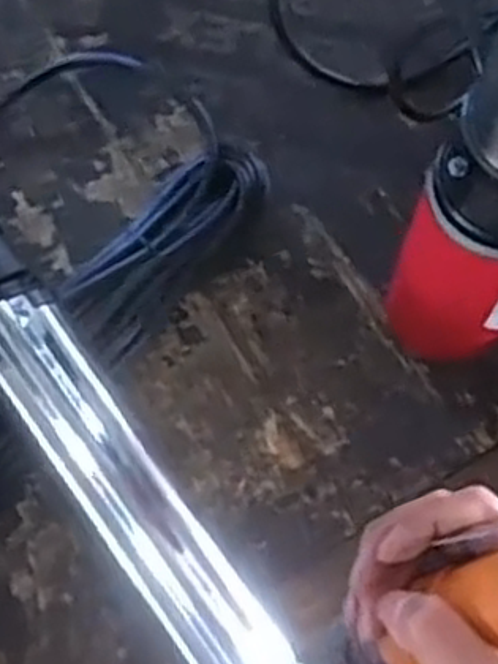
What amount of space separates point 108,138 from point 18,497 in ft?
0.822

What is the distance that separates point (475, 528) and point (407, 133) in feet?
1.239

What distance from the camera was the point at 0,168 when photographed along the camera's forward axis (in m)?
0.719

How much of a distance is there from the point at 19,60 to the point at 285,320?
0.876 feet

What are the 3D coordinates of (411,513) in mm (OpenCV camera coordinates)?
(65, 72, 425)

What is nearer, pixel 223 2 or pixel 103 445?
pixel 103 445

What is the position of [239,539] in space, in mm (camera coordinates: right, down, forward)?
(-6, 123, 632)

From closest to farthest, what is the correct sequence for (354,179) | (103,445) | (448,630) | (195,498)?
1. (448,630)
2. (103,445)
3. (195,498)
4. (354,179)

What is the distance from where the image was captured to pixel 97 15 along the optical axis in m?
0.757

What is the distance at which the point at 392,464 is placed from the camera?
0.650 metres

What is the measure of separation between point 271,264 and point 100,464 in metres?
0.199

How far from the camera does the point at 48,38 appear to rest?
0.747 metres

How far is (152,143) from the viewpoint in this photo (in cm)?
72.2

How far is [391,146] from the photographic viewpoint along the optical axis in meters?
0.733

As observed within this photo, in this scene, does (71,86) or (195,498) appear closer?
(195,498)

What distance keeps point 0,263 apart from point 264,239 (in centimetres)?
18.2

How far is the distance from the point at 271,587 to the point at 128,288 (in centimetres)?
19.6

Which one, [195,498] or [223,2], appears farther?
[223,2]

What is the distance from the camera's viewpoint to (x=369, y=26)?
76.4 centimetres

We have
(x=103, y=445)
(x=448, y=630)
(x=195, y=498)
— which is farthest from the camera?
(x=195, y=498)

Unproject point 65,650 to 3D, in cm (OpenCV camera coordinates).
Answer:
(-10.5, 18.2, 61.0)

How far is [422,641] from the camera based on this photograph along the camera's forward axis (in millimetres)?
400

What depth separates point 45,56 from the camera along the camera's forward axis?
74.3cm
